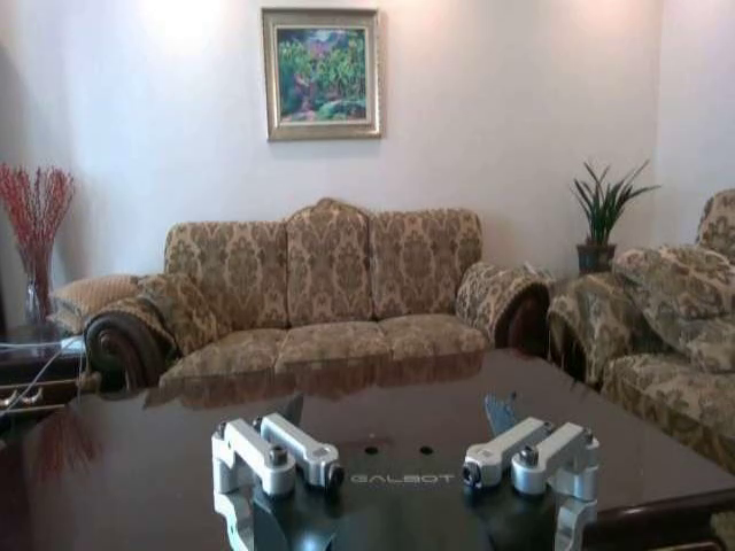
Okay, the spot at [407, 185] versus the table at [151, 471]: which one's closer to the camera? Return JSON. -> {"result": "table at [151, 471]"}
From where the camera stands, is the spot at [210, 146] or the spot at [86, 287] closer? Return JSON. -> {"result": "spot at [86, 287]"}
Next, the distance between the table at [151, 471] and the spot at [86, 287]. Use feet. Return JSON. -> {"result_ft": 5.6}
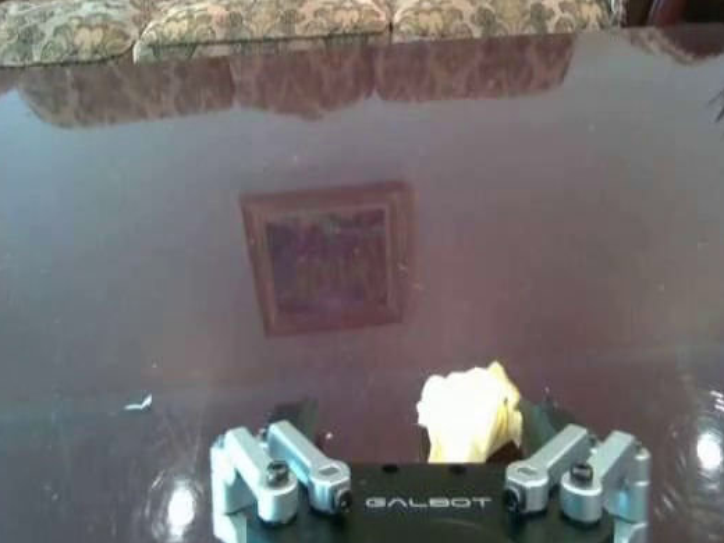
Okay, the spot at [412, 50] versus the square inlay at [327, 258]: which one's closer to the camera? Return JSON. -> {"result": "square inlay at [327, 258]"}
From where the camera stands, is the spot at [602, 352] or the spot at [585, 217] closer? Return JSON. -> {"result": "spot at [602, 352]"}
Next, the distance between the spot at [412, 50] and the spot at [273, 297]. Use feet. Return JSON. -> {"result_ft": 1.5}
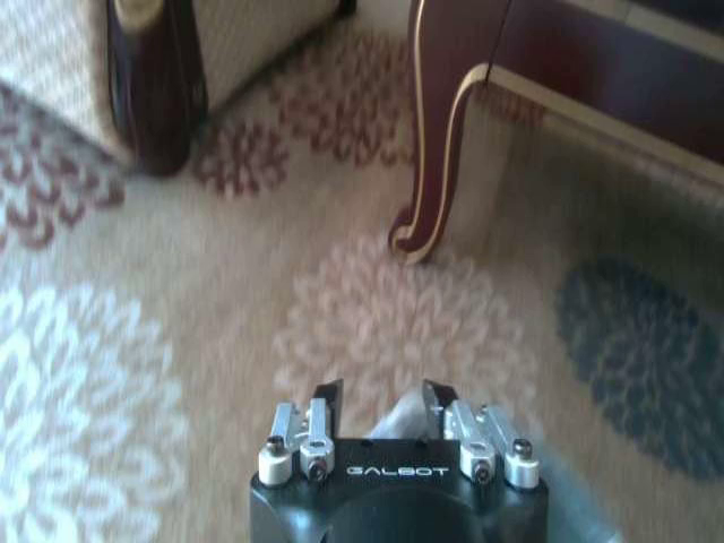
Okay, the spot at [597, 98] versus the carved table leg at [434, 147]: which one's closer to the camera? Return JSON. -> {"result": "spot at [597, 98]"}
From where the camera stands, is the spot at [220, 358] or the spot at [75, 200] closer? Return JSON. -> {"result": "spot at [220, 358]"}
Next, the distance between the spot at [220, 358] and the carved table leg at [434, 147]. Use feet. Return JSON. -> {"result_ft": 1.4}
